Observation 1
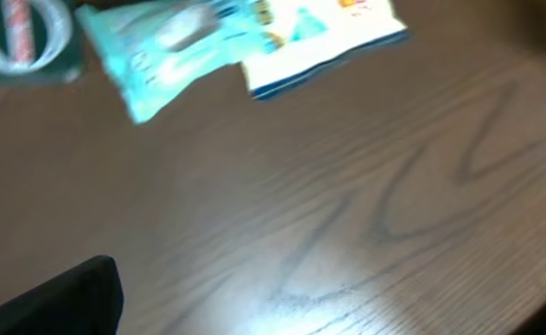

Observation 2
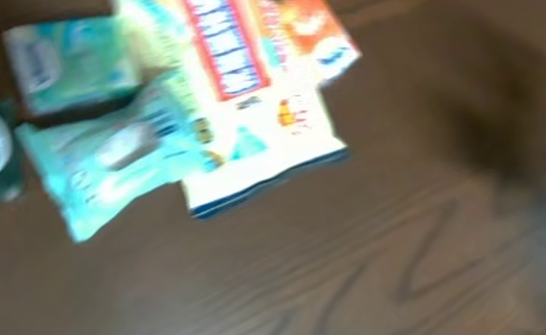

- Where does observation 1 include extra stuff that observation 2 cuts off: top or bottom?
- bottom
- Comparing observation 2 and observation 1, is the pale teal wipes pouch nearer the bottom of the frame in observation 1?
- no
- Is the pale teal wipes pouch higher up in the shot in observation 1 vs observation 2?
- yes
